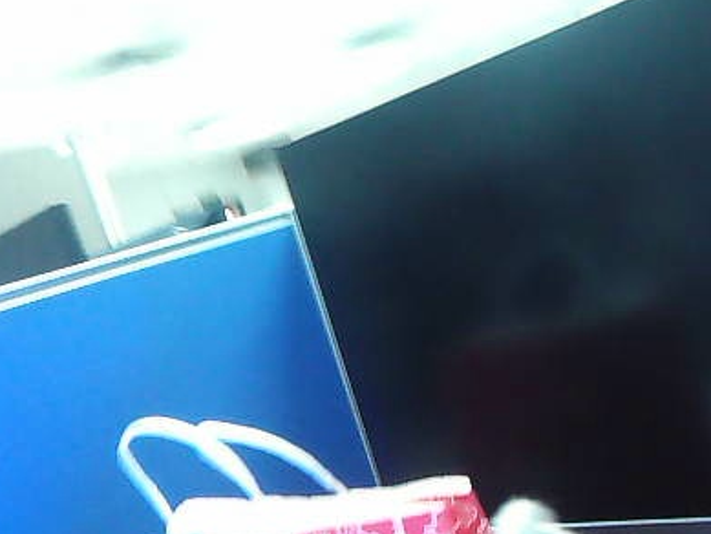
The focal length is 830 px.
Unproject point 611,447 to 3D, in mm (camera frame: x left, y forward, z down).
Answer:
(-182, 587, 128)

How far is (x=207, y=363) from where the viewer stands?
3.004 feet

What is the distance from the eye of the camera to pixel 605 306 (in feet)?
1.849

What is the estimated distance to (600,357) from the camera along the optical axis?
1.887ft

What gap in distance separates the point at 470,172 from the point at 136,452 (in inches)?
17.95

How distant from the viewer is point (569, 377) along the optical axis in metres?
0.595

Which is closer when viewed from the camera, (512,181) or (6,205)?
(512,181)

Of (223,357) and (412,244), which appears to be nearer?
(412,244)

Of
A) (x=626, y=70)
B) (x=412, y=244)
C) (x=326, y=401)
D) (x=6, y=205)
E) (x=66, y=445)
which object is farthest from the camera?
(x=6, y=205)

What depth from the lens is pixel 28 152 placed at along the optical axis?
308.5cm

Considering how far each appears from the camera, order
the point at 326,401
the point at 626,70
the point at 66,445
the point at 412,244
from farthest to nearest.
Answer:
the point at 326,401
the point at 66,445
the point at 412,244
the point at 626,70

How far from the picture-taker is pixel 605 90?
1.740 ft

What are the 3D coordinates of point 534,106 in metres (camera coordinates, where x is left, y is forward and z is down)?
(-0.124, 0.563, -0.111)

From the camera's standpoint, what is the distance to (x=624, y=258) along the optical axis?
1.795 ft

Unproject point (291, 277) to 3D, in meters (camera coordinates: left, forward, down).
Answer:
(0.076, 1.011, 0.012)

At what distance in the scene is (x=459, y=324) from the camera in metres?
0.643

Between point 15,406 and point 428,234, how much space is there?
410mm

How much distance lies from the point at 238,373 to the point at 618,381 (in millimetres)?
484

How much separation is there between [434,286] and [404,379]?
9.0 centimetres

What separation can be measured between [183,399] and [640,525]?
0.488 metres

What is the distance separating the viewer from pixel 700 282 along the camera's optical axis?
1.704 feet

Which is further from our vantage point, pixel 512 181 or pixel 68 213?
pixel 68 213

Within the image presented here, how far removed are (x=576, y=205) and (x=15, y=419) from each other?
53.1 cm
